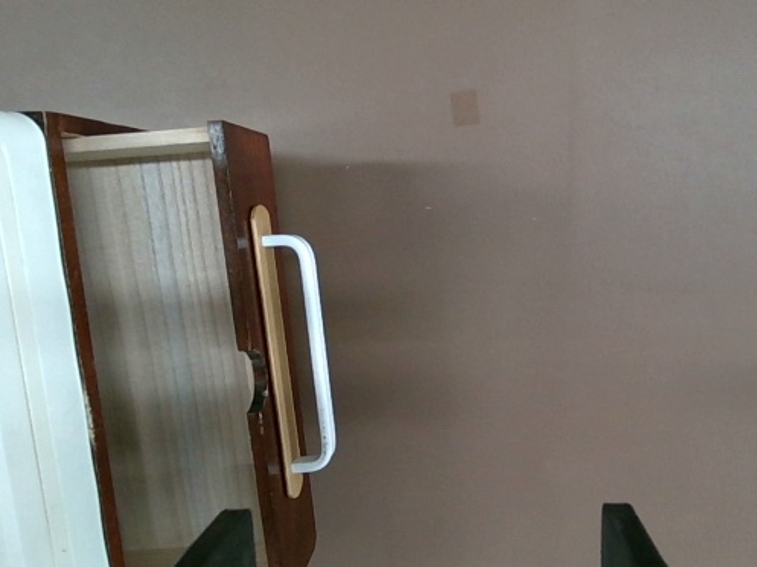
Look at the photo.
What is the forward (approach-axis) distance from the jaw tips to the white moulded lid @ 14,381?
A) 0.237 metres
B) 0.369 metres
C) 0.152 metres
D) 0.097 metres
C

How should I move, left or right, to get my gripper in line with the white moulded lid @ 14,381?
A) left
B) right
A

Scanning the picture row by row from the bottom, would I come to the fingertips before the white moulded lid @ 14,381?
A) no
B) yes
B

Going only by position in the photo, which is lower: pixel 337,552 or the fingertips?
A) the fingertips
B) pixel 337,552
B

